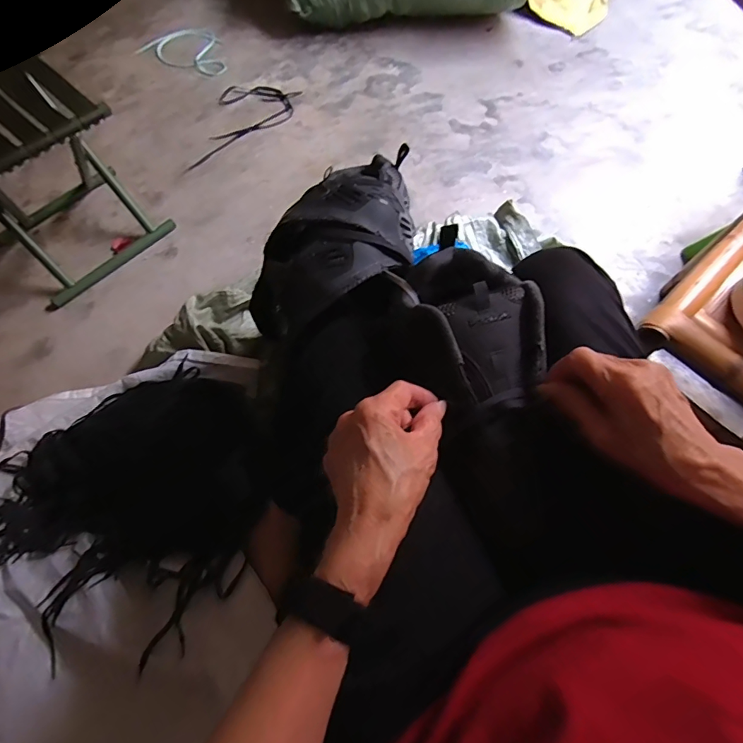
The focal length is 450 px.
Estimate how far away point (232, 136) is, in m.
1.192
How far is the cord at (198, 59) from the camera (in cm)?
132.2
